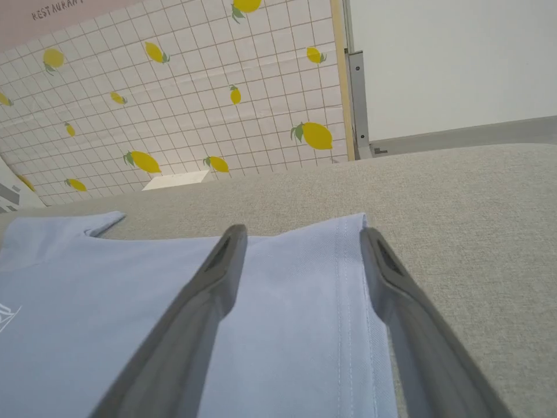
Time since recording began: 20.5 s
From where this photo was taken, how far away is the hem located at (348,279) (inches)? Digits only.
8

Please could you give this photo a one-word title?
Laundry

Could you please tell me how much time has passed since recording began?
20.5 seconds

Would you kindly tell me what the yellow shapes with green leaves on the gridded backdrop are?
They are lemons printed on the backdrop.

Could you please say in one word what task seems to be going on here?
Folding

